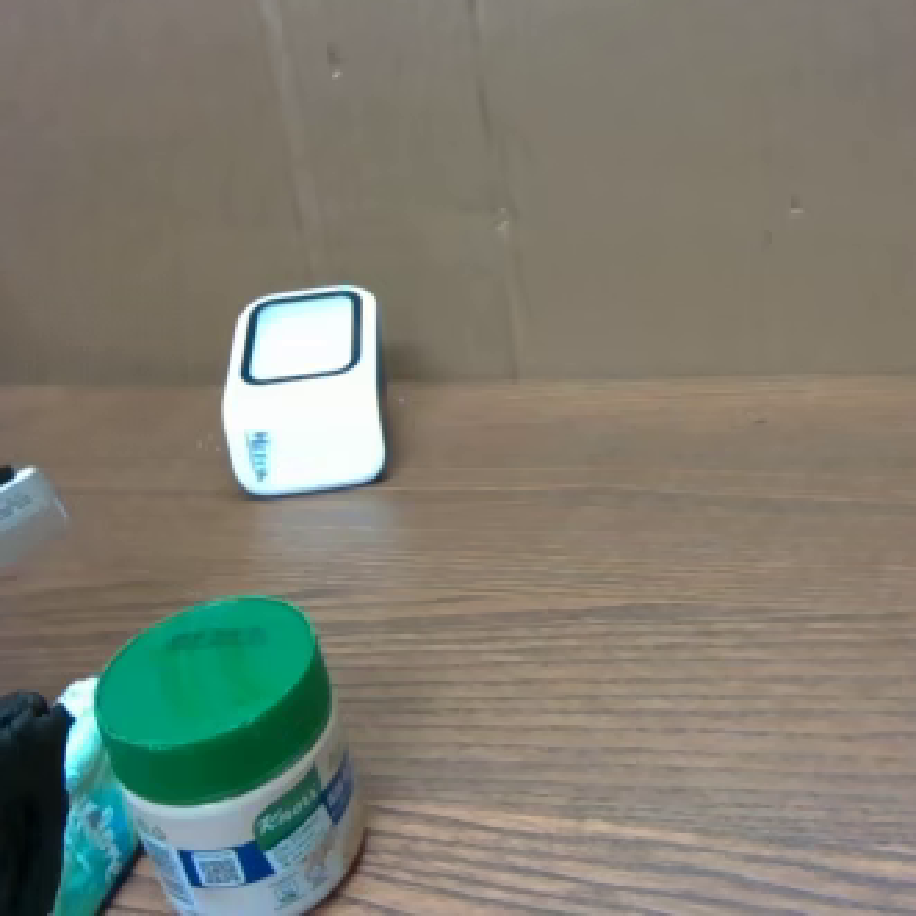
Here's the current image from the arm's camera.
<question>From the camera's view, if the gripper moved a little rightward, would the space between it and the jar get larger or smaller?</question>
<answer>larger</answer>
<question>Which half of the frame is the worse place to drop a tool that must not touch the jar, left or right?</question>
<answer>left</answer>
